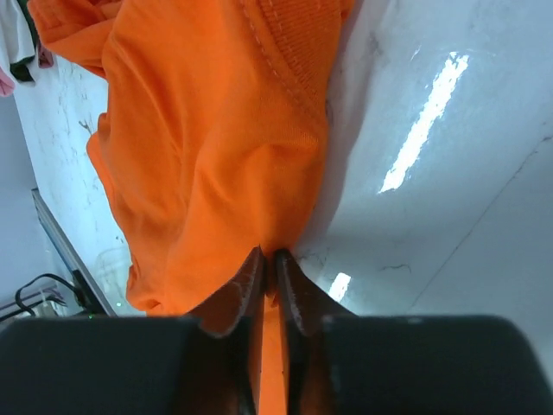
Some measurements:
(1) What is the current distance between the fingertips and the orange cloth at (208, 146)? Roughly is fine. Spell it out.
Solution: Two inches.
